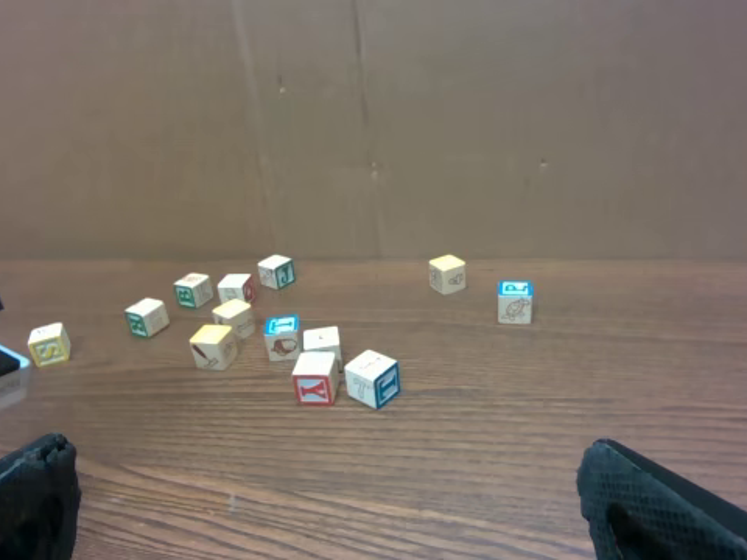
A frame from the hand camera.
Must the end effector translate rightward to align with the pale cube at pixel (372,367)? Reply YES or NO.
YES
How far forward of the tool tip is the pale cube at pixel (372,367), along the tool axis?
25.5 cm
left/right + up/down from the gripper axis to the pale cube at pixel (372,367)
2.4 cm right, then 15.4 cm down
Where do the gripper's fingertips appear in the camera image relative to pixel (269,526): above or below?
above
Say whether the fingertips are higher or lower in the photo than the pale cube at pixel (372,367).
lower
